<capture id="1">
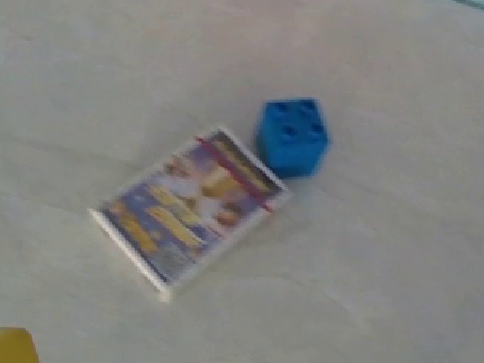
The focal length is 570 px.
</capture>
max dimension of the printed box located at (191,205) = 0.087 meters
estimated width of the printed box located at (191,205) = 0.061 meters
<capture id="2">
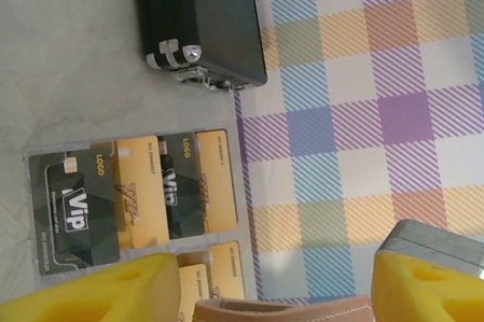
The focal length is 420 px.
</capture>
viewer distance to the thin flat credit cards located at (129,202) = 0.328 meters
